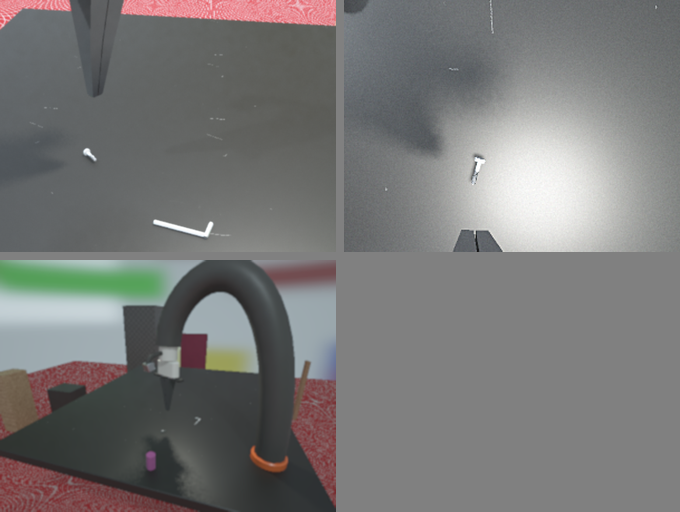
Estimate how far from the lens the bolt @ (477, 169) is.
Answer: 22.4 cm.
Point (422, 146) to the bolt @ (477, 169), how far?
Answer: 4.1 cm.
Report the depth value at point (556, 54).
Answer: 22.9 cm.
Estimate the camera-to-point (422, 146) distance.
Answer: 22.3 cm.
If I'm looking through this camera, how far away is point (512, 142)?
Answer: 23.1 cm.
